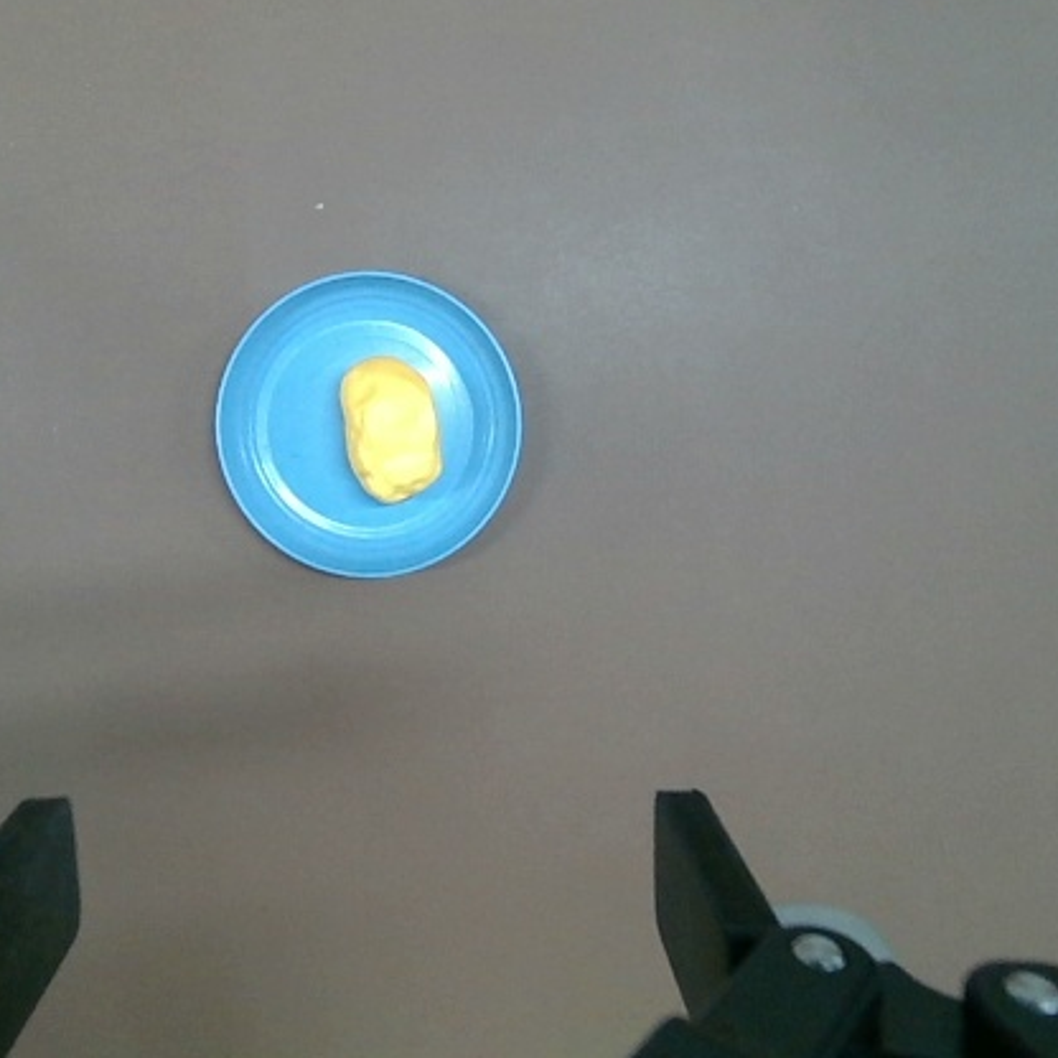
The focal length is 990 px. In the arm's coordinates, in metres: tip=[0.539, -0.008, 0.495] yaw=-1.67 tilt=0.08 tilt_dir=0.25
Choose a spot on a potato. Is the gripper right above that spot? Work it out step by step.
Potato: pixel (390, 428)
Where the gripper would land: (428, 513)
Gap right in the picture ≈ -0.022 m
Gap up in the picture ≈ 0.057 m
Picture right, in the arm's axes = (cos(yaw), sin(yaw)) = (cos(-1.67), sin(-1.67)) = (-0.099, -0.995)
Picture up, in the arm's axes = (-sin(yaw), cos(yaw)) = (0.995, -0.099)
Move = gap right × picture right + gap up × picture up = -0.022 × (-0.099, -0.995) + 0.057 × (0.995, -0.099) = (0.059, 0.016) m
Goal = tip + move = (0.539, -0.008) + (0.059, 0.016) = (0.598, 0.008) m
Distance to move = √(0.059² + 0.016²) = 0.061 m
Lined up (within 0.02 m)? 0.061 ≥ 0.02, so no
